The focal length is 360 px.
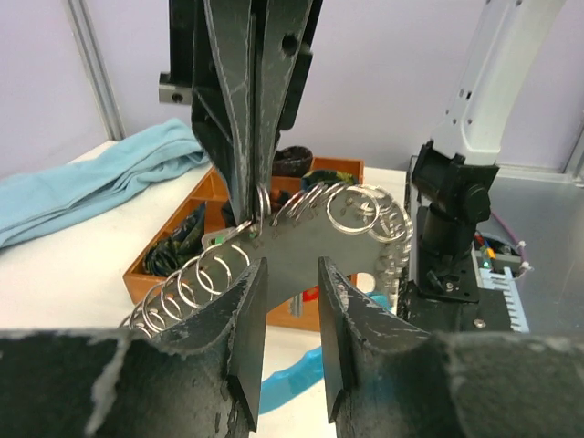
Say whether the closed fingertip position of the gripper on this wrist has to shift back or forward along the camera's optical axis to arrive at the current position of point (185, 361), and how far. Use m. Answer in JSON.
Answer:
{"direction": "back", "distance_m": 0.106}

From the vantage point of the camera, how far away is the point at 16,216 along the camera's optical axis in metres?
0.530

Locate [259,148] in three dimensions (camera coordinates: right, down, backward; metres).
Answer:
(-0.016, -0.030, -0.154)

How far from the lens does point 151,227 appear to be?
0.558 metres

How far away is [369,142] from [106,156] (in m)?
0.521

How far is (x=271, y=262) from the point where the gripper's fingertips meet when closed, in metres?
0.013

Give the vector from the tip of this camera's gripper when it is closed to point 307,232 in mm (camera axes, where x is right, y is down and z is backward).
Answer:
(7, -13, -9)

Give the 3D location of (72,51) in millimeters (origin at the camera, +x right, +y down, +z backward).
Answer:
(-489, -363, -765)

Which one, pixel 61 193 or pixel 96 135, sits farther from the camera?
pixel 96 135

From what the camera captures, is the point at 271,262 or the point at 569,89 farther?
the point at 569,89

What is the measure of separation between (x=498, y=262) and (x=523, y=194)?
21.8 centimetres

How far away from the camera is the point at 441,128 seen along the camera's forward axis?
399mm

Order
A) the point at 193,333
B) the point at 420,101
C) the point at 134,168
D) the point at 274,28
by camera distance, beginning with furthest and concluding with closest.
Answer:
1. the point at 420,101
2. the point at 134,168
3. the point at 274,28
4. the point at 193,333

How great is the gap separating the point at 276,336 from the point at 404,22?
56.7cm

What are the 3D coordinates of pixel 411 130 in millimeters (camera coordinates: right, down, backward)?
(233, -178, -723)

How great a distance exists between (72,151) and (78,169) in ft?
0.758

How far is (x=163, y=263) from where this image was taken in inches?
15.53

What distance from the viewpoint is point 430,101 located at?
0.683 metres

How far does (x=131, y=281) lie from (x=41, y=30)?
0.621 metres

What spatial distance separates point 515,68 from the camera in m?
0.338

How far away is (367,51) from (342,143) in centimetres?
19.0

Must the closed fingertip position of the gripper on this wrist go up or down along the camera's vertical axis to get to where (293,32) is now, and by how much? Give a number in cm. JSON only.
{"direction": "up", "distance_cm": 9.9}

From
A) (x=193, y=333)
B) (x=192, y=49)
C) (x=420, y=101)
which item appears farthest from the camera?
(x=420, y=101)

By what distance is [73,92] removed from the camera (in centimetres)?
77.8

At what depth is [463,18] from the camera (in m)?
0.597

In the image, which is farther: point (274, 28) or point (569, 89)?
point (569, 89)

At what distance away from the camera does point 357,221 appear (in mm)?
162
